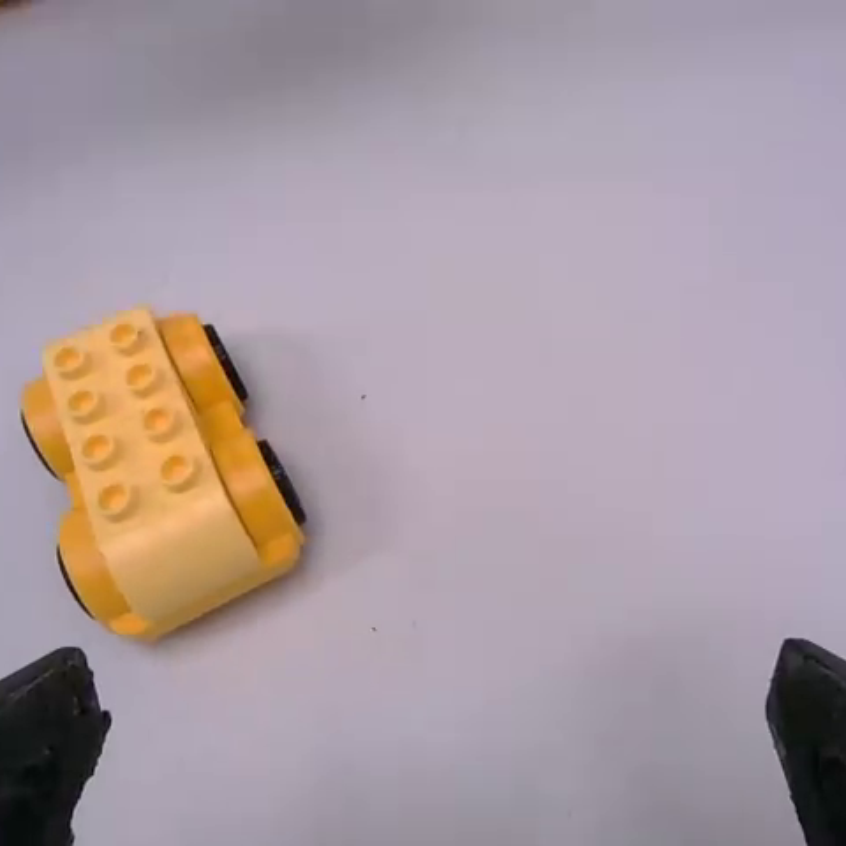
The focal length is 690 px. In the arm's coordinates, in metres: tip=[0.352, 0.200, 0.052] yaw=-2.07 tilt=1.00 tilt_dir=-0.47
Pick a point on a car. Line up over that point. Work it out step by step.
Car: at (154, 467)
Going straight down, the gripper lands at: (451, 758)
Offset right in the picture ≈ -0.073 m
Offset up in the picture ≈ 0.063 m
Picture right, in the arm's axes = (cos(yaw), sin(yaw)) = (cos(-2.07), sin(-2.07)) = (-0.479, -0.878)
Picture up, in the arm's axes = (-sin(yaw), cos(yaw)) = (0.878, -0.479)
Move = offset right × picture right + offset up × picture up = -0.073 × (-0.479, -0.878) + 0.063 × (0.878, -0.479) = (0.090, 0.034) m
Target = tip + move = (0.352, 0.200) + (0.090, 0.034) = (0.442, 0.234) m
Length of the move = √(0.090² + 0.034²) = 0.096 m
Lined up before moving (within 0.02 m)? 0.096 ≥ 0.02, so no
